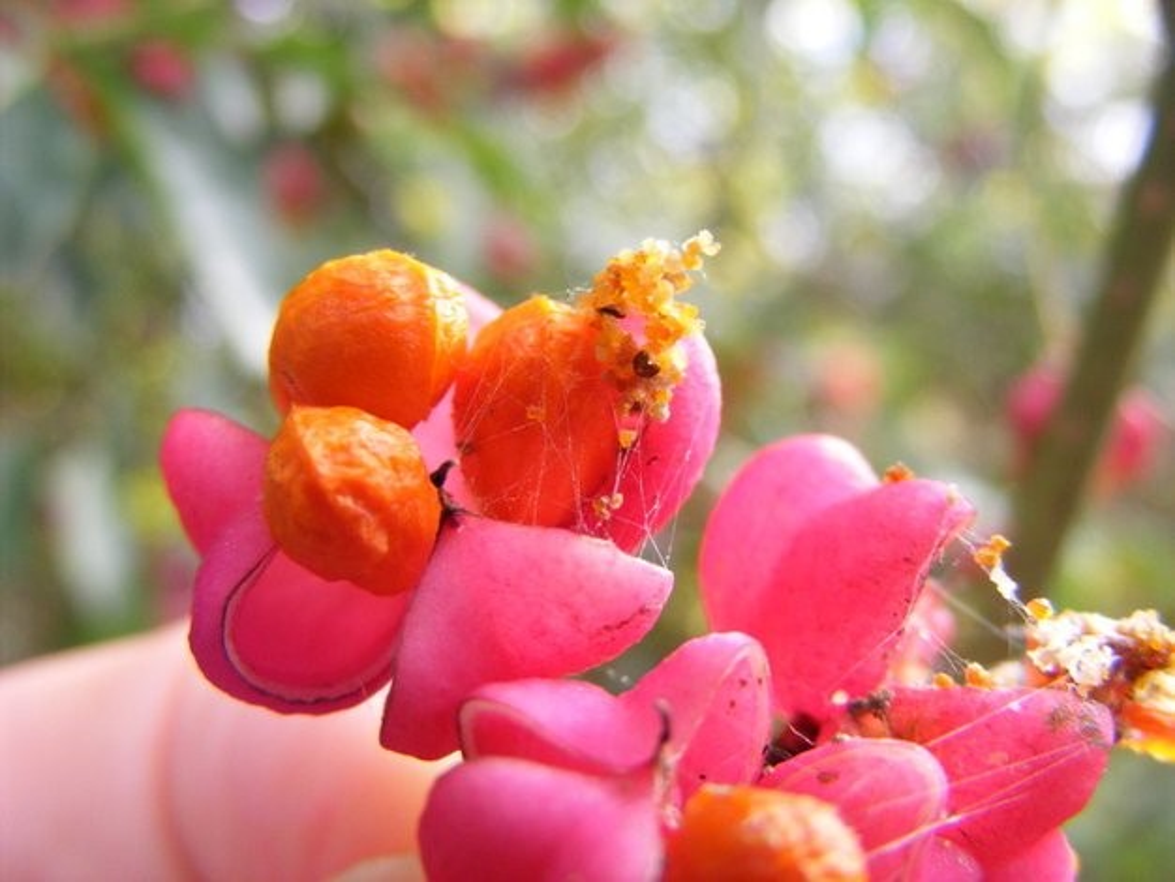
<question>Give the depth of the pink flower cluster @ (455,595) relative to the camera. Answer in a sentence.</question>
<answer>The estimated depth of the pink flower cluster @ (455,595) from the camera is 6.2cm.</answer>
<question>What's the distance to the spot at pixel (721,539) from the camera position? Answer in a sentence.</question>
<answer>The spot at pixel (721,539) has a depth from the camera of 7.2cm.</answer>
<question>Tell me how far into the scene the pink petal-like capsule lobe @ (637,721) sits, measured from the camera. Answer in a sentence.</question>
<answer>The distance between the lens and the pink petal-like capsule lobe @ (637,721) is 6.1cm.</answer>
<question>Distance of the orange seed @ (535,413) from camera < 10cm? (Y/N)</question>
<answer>Y.</answer>
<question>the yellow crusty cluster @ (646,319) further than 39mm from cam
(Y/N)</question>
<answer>Y.</answer>
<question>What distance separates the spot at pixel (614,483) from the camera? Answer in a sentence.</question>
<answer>The camera sees the spot at pixel (614,483) at a depth of 6.5cm.</answer>
